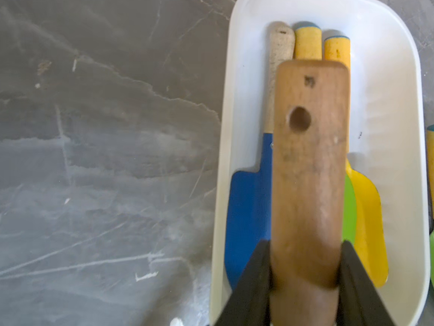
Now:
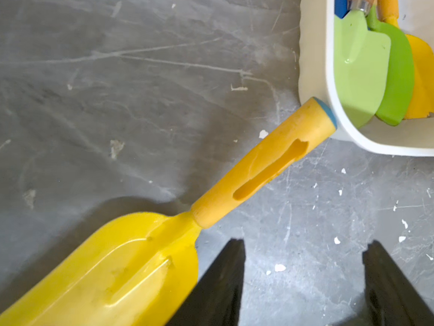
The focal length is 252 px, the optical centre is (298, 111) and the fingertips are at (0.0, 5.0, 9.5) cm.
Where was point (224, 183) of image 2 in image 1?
out of view
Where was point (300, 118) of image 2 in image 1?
out of view
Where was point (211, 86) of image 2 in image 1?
[110, 282]
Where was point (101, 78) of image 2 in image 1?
out of view
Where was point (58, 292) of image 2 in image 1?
out of view
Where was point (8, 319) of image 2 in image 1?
out of view
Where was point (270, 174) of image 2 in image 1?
out of view
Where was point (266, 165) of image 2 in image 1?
out of view
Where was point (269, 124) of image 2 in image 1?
[184, 308]
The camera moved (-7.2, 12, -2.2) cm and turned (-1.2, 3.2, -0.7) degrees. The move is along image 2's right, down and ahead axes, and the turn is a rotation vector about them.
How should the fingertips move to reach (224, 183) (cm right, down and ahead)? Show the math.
In image 1: out of view, so can't triangulate
Depth ≈ 15.4 cm
Right of the camera ≈ -4.5 cm
Down from the camera ≈ 4.1 cm
From the fingertips = (right, down, depth) - fingertips = (-4.5, 4.1, 15.4) - (0.0, 5.0, 9.5) = (-4.5, -0.9, 5.9) cm
Between the fingers? no
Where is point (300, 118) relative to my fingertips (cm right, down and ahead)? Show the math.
In image 1: out of view, so can't triangulate
Depth ≈ 15.3 cm
Right of the camera = (x - centre x) × depth / focal length = (300 - 298) × 15.3 / 252 = 0.1 cm
Down from the camera = (y - centre y) × depth / focal length = (118 - 111) × 15.3 / 252 = 0.4 cm
From the fingertips = (right, down, depth) - fingertips = (0.1, 0.4, 15.3) - (0.0, 5.0, 9.5) = (0.1, -4.6, 5.8) cm
Between the fingers? no
